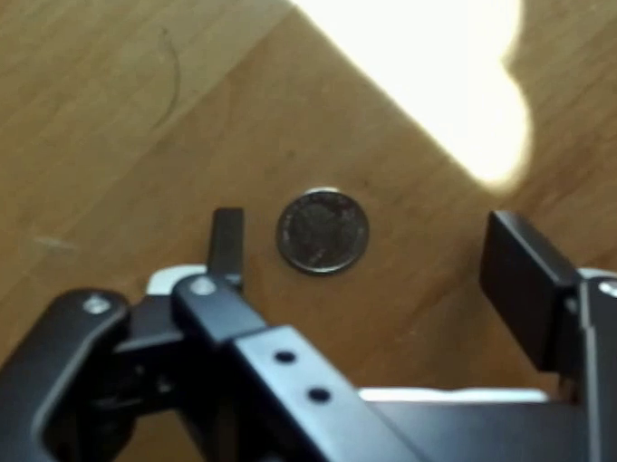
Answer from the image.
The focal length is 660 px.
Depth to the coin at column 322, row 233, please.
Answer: The coin at column 322, row 233 sits about 17.6 centimeters away.
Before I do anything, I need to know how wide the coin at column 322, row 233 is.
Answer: roughly 2.4 centimeters
